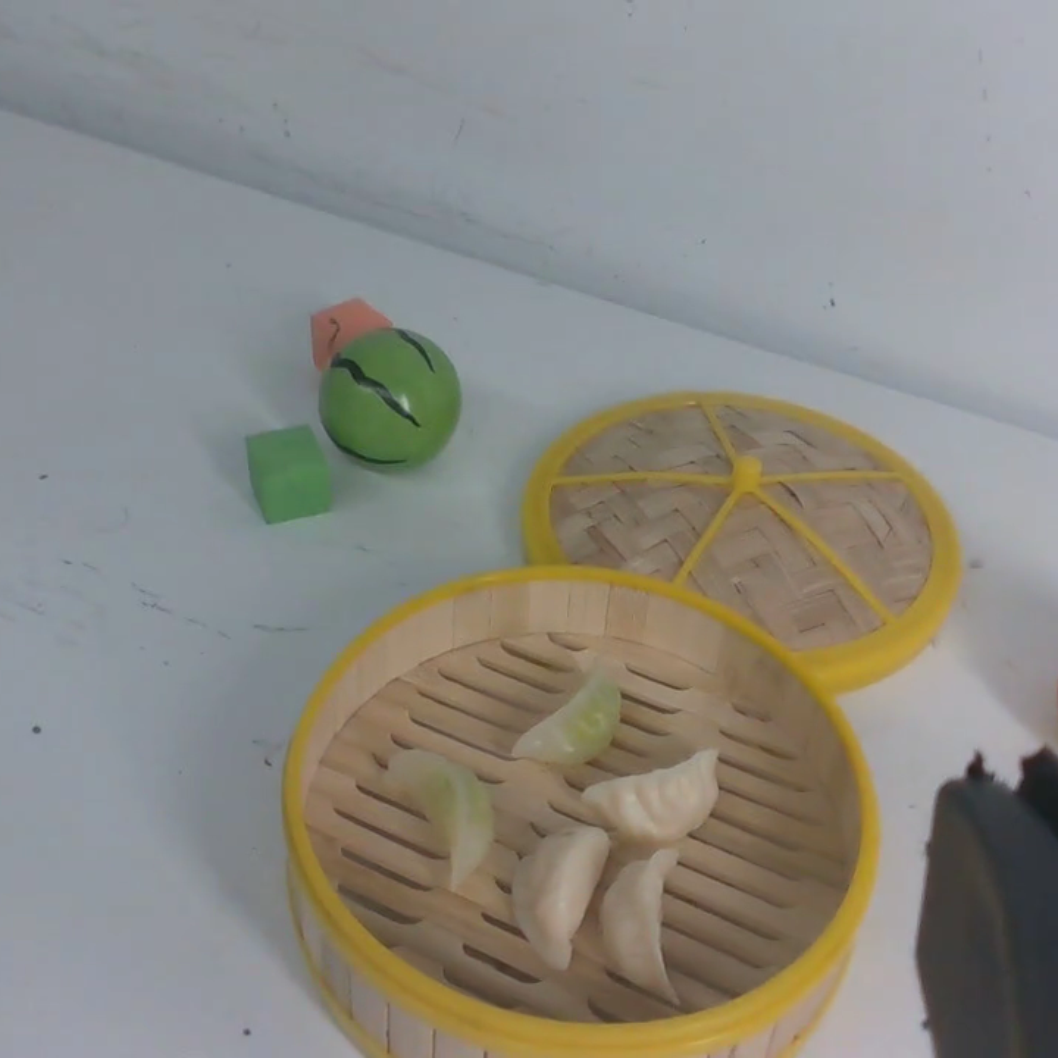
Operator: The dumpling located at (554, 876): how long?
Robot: about 4.4 cm
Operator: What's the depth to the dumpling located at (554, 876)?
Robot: about 48.0 cm
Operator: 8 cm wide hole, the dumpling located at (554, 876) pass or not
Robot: yep
